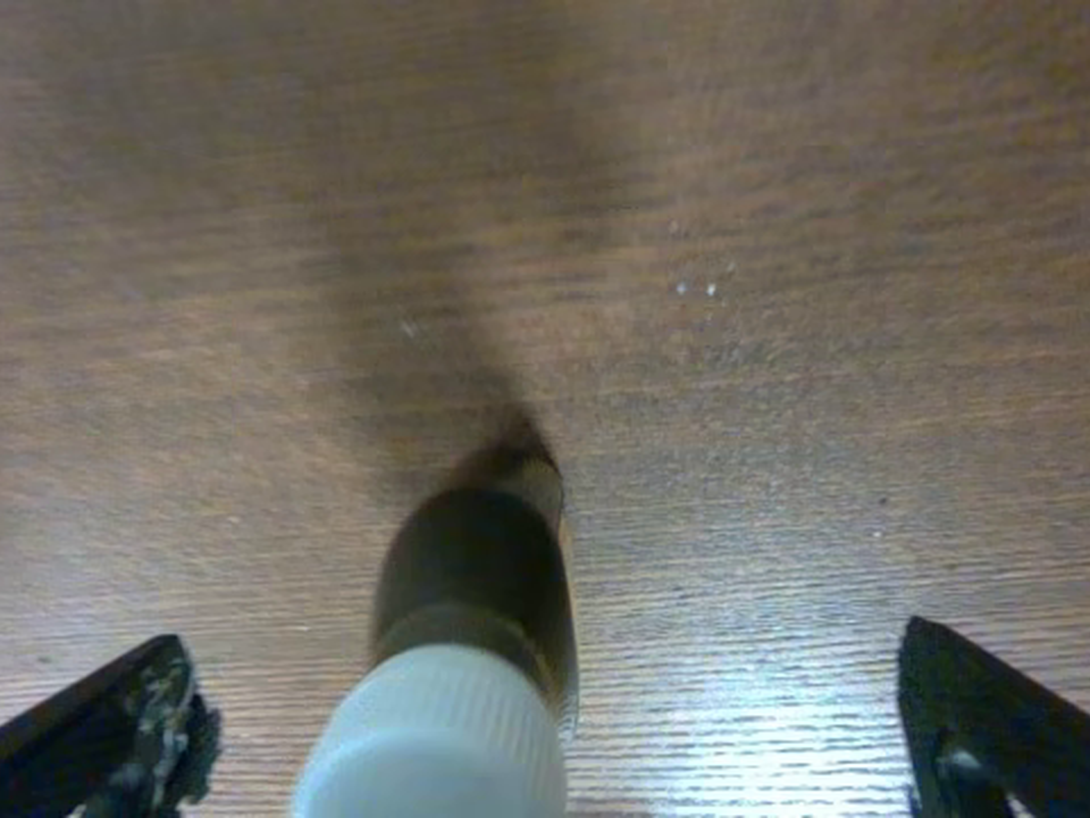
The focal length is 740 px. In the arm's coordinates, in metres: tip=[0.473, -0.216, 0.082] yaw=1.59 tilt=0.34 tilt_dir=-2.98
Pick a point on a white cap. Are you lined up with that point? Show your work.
White cap: pixel (439, 748)
Where the gripper would land: (514, 677)
Error right in the image ≈ -0.006 m
Error up in the image ≈ 0.002 m
Image right, in the arm's axes = (cos(yaw), sin(yaw)) = (cos(1.59), sin(1.59)) = (-0.019, 1.000)
Image up, in the arm's axes = (-sin(yaw), cos(yaw)) = (-1.000, -0.019)
Move = error right · image right + error up · image up = -0.006 · (-0.019, 1.000) + 0.002 · (-1.000, -0.019) = (-0.002, -0.006) m
New position = tip + move = (0.473, -0.216) + (-0.002, -0.006) = (0.471, -0.222) m
Length of the move = √((-0.002)² + (-0.006)²) = 0.006 m
Lined up (within 0.02 m)? 0.006 < 0.02, so yes
